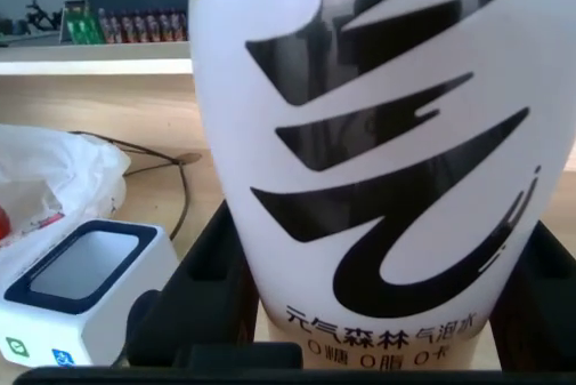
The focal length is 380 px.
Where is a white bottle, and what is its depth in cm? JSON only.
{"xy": [395, 88], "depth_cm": 5.1}
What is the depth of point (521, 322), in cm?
7.8
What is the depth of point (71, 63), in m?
0.517
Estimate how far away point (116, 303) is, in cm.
28.1
